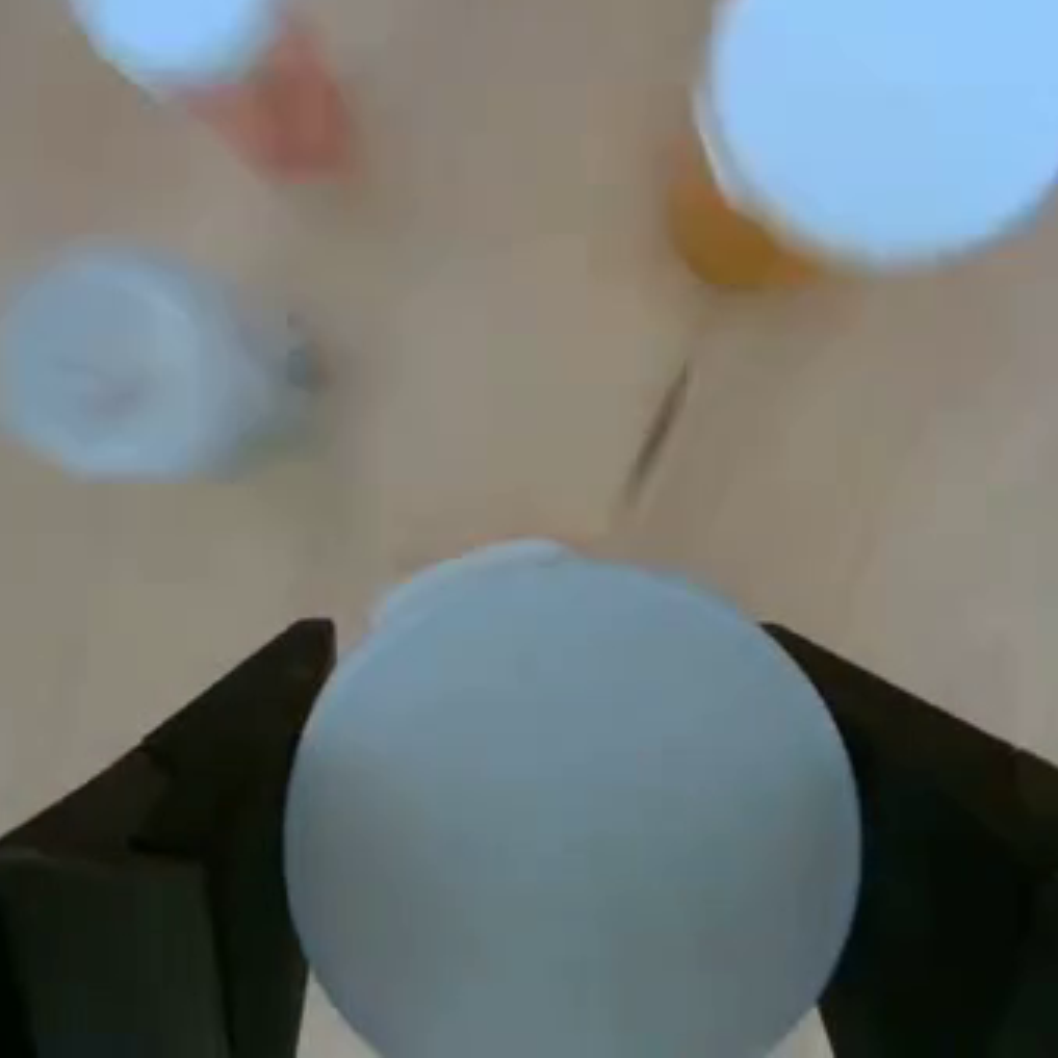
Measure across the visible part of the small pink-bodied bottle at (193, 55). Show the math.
Real size ≈ 2.4 cm
Opposite edges: (133, 79), (296, 15)
Apparent size = √((296 − 133)² + (79 − 15)²) = 175 px
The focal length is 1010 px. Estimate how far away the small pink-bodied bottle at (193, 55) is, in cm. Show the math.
Depth = focal length × real size ÷ apparent size = 1010 × 2.4 ÷ 175 = 13.9 cm
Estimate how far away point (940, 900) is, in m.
0.068
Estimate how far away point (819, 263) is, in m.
0.178
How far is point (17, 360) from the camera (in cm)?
14.1
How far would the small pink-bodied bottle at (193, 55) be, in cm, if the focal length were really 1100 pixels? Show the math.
Depth = focal length × real size ÷ apparent size = 1100 × 2.4 ÷ 175 = 15.1 cm
